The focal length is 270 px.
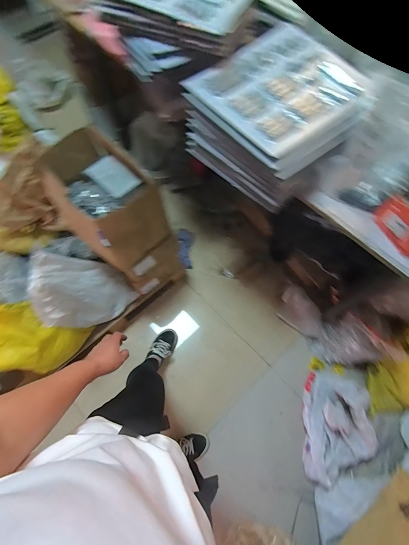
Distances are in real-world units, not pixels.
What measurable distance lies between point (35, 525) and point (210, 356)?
1.352m

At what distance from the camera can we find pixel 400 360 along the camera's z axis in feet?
3.847

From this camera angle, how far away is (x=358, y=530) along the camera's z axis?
3.335 ft

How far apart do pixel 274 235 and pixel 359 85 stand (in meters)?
0.780

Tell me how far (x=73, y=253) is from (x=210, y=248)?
755 millimetres

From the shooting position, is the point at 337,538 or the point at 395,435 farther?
the point at 395,435

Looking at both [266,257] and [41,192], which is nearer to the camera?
[41,192]

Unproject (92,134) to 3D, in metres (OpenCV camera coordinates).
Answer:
(-0.435, -0.532, 1.090)

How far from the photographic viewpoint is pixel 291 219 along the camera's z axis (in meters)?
1.430

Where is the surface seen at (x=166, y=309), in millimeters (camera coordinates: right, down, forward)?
(-211, 214, 1526)

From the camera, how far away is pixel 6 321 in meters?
1.025

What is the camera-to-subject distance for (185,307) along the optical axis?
1.528m

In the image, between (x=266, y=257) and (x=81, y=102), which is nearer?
(x=266, y=257)

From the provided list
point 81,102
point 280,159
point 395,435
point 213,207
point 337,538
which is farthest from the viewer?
point 81,102

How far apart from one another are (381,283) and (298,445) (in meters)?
0.844

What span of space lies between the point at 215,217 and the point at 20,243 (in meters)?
1.084

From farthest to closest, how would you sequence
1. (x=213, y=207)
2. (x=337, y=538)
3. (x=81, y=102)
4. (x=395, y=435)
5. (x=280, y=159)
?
(x=81, y=102)
(x=213, y=207)
(x=395, y=435)
(x=337, y=538)
(x=280, y=159)

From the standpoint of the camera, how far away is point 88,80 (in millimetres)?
1734

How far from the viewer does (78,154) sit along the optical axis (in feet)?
3.668

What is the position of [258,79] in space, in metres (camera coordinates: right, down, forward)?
(0.151, -0.528, 0.789)

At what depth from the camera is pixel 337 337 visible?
4.454 ft

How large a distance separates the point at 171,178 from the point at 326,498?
1842 mm

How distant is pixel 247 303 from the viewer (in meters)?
1.529
